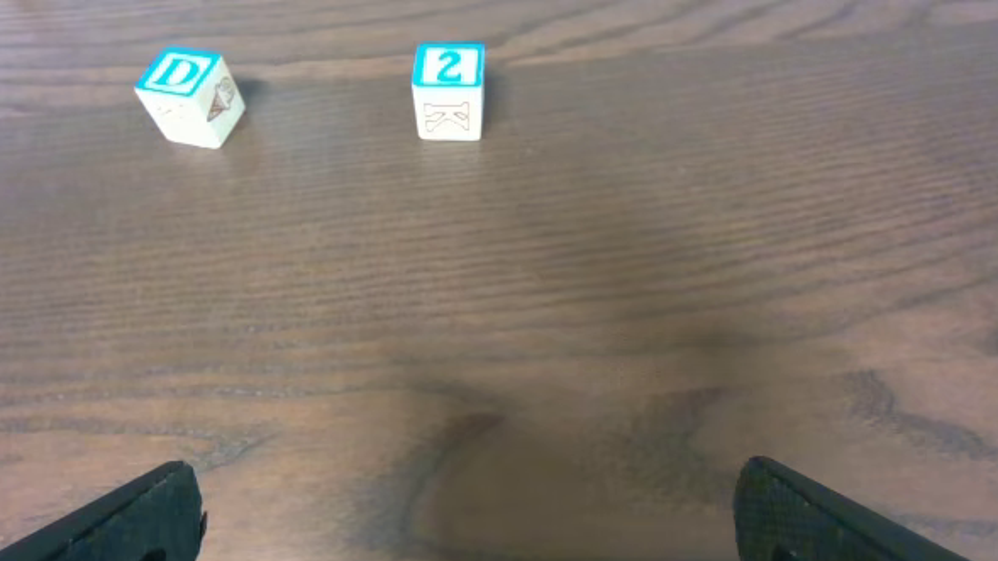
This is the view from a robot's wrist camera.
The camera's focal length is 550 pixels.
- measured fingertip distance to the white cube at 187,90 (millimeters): 224
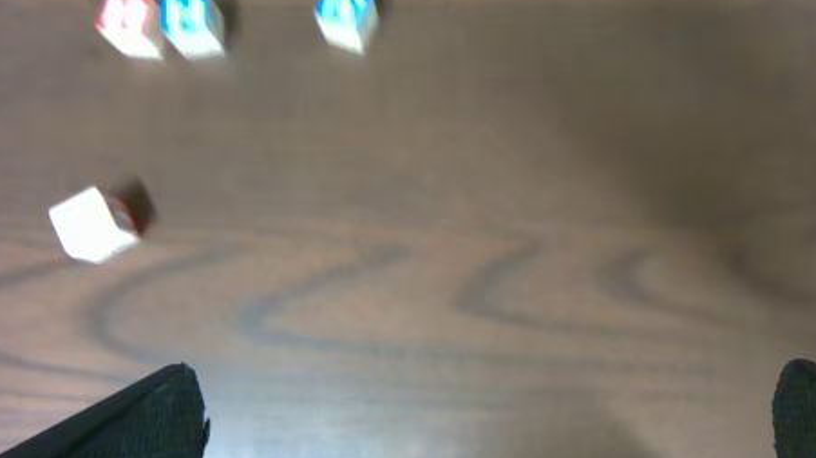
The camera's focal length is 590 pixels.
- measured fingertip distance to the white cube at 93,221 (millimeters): 346
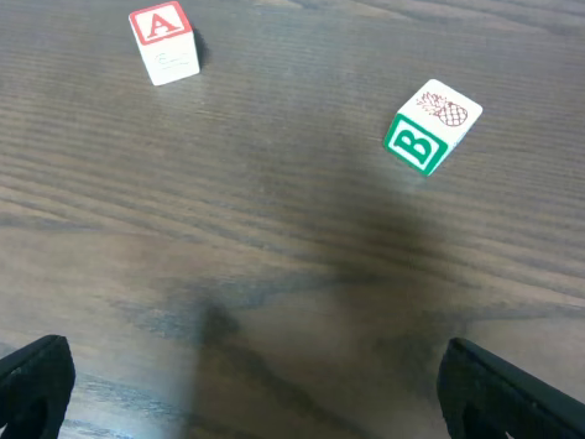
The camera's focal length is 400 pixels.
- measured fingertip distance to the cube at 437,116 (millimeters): 155
